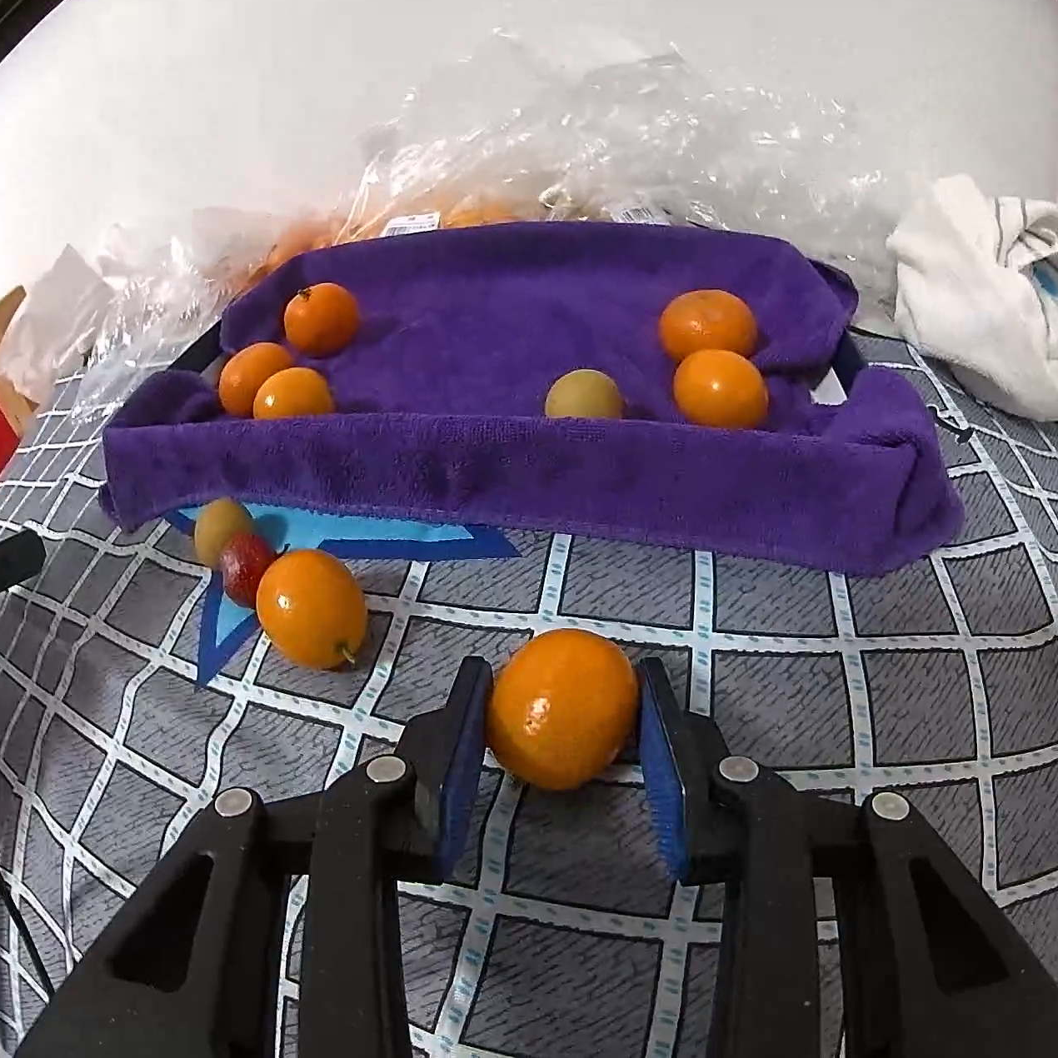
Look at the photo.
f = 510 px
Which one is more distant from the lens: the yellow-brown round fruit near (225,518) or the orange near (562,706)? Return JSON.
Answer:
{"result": "yellow-brown round fruit"}
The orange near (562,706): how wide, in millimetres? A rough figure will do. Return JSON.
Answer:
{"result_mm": 30}
